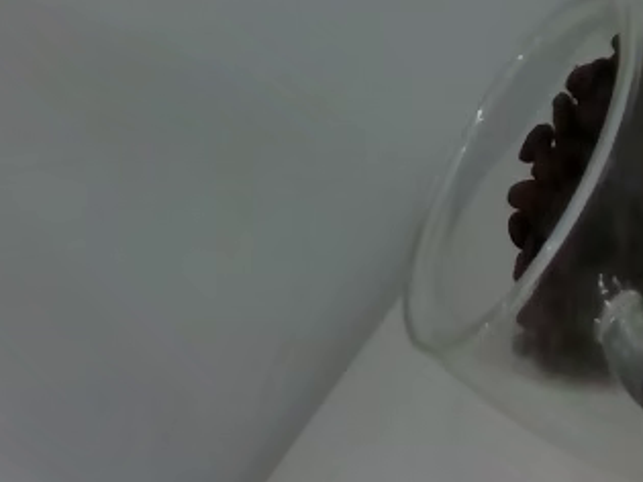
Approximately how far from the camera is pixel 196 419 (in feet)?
2.102

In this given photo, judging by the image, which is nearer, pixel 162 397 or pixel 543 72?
pixel 543 72

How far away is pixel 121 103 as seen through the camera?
54.5cm

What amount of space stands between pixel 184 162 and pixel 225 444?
0.169 meters

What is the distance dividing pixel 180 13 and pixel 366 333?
184 millimetres

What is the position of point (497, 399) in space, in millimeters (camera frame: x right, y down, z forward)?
(58, 53, 416)

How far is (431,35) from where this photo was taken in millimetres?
526

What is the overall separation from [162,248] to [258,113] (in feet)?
0.282

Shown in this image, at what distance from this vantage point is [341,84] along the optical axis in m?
0.539

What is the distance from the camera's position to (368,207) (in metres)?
0.570

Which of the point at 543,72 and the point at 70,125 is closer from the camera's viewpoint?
the point at 543,72

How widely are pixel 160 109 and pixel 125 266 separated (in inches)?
3.43

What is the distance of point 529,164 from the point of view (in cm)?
30.2

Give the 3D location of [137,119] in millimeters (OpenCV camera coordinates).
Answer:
(-82, -55, 549)

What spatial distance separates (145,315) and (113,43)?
14.4 centimetres

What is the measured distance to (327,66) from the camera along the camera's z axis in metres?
0.535

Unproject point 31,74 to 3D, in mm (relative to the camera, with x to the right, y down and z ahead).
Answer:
(-128, -74, 538)

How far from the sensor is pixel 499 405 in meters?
0.415

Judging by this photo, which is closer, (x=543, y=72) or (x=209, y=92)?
(x=543, y=72)

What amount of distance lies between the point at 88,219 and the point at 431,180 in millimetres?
161

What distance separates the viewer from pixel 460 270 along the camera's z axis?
0.958 ft
